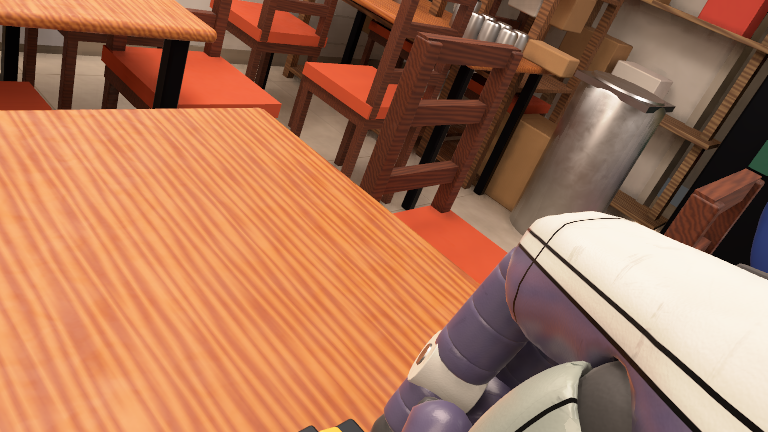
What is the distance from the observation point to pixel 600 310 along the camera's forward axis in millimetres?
88

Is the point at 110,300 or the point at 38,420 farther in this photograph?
the point at 110,300

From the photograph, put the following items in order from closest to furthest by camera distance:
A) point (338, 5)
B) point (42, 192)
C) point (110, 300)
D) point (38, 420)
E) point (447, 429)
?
point (447, 429) < point (38, 420) < point (110, 300) < point (42, 192) < point (338, 5)

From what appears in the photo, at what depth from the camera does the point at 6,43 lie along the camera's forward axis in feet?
7.333

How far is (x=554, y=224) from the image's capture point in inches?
4.71

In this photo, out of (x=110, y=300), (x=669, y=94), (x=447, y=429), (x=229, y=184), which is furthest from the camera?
(x=669, y=94)

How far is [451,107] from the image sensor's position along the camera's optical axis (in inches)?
54.23

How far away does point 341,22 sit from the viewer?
398.8 centimetres

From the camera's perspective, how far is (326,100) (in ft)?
7.723

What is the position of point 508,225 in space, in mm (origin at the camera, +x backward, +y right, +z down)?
(-2966, 627, 48)

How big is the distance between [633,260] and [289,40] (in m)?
2.757

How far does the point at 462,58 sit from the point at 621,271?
4.139 ft

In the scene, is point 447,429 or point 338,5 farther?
point 338,5

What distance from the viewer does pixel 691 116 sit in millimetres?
3491

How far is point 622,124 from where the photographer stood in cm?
255.9

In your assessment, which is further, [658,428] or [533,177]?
[533,177]

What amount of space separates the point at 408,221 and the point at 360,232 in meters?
0.642

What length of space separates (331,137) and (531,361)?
119.34 inches

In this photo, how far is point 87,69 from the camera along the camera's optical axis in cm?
279.8

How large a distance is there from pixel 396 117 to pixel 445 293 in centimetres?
53.2

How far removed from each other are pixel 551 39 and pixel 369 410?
3.883m

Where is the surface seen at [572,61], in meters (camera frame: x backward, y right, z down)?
(-2.643, 0.846, -0.694)

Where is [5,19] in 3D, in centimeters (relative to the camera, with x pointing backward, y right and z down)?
(-114.3, -73.5, -38.1)
